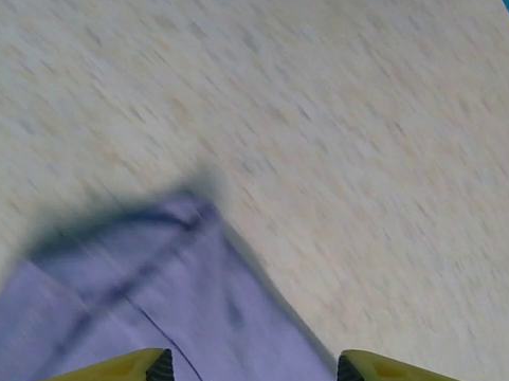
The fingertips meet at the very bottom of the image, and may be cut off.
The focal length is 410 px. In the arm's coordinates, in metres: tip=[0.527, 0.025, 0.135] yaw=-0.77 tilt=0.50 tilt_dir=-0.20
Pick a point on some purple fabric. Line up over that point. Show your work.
Purple fabric: at (159, 279)
Where the gripper would land: (151, 241)
Error right in the image ≈ 0.003 m
Error up in the image ≈ -0.021 m
Image right, in the arm's axes = (cos(yaw), sin(yaw)) = (cos(-0.77), sin(-0.77)) = (0.718, -0.696)
Image up, in the arm's axes = (-sin(yaw), cos(yaw)) = (0.696, 0.718)
Move = error right × image right + error up × image up = 0.003 × (0.718, -0.696) + (-0.021) × (0.696, 0.718) = (-0.012, -0.017) m
Target = tip + move = (0.527, 0.025) + (-0.012, -0.017) = (0.515, 0.008) m
Distance to move = √((-0.012)² + (-0.017)²) = 0.021 m
Lined up before the move (within 0.02 m)? 0.021 ≥ 0.02, so no
